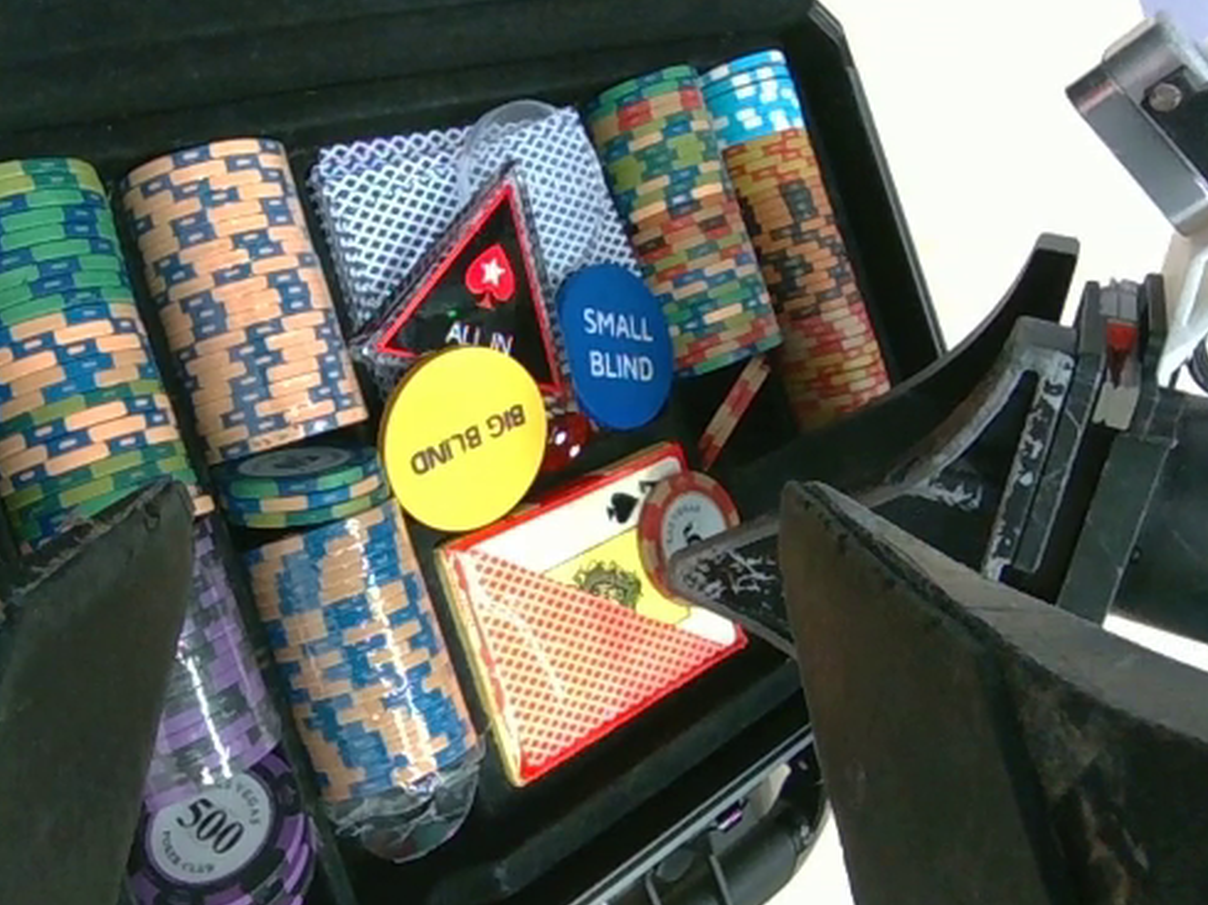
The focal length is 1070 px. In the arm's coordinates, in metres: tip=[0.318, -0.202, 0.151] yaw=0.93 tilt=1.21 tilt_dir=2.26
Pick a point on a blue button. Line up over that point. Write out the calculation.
Blue button: pixel (615, 329)
Spot straight below the gripper: (235, 566)
Offset right in the picture ~ 0.110 m
Offset up in the picture ~ 0.073 m
Picture right, in the arm's axes = (cos(yaw), sin(yaw)) = (cos(0.93), sin(0.93)) = (0.598, 0.802)
Picture up, in the arm's axes = (-sin(yaw), cos(yaw)) = (-0.802, 0.598)
Move = offset right * picture right + offset up * picture up = 0.110 * (0.598, 0.802) + 0.073 * (-0.802, 0.598) = (0.007, 0.132) m
New position = tip + move = (0.318, -0.202) + (0.007, 0.132) = (0.325, -0.070) m
Distance to move = sqrt(0.007**2 + 0.132**2) = 0.132 m
Lined up before the move (within 0.02 m)? 0.132 >= 0.02, so no
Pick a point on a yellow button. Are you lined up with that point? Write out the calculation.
Yellow button: pixel (462, 427)
Spot straight below the gripper: (235, 566)
Offset right in the picture ~ 0.056 m
Offset up in the picture ~ 0.037 m
Picture right, in the arm's axes = (cos(yaw), sin(yaw)) = (cos(0.93), sin(0.93)) = (0.598, 0.802)
Picture up, in the arm's axes = (-sin(yaw), cos(yaw)) = (-0.802, 0.598)
Move = offset right * picture right + offset up * picture up = 0.056 * (0.598, 0.802) + 0.037 * (-0.802, 0.598) = (0.004, 0.067) m
New position = tip + move = (0.318, -0.202) + (0.004, 0.067) = (0.322, -0.135) m
Distance to move = sqrt(0.004**2 + 0.067**2) = 0.067 m
Lined up (within 0.02 m)? 0.067 >= 0.02, so no
